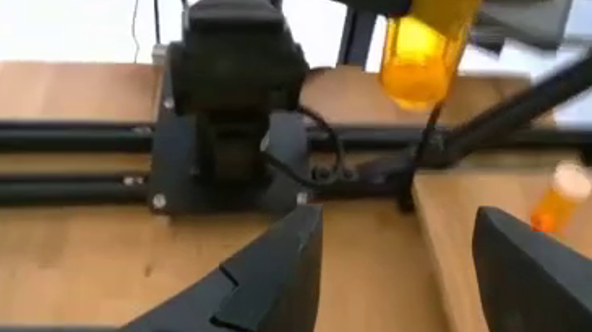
Subtracting the depth of pixel <537, 106> from that of pixel <83, 7> gives 157.5 centimetres.
From where the picture was taken, pixel <281, 316> is about 6.8 centimetres away.
Pixel <184, 183> and pixel <83, 7> sit about 180.2 centimetres from each other.
The camera's distance to pixel <151, 298> is greater than its distance to pixel <545, 311> by 30.2 centimetres.
The estimated depth of pixel <537, 167> from the camera is 48.0 centimetres.
From the lens, pixel <184, 183> is about 41.0 centimetres away.
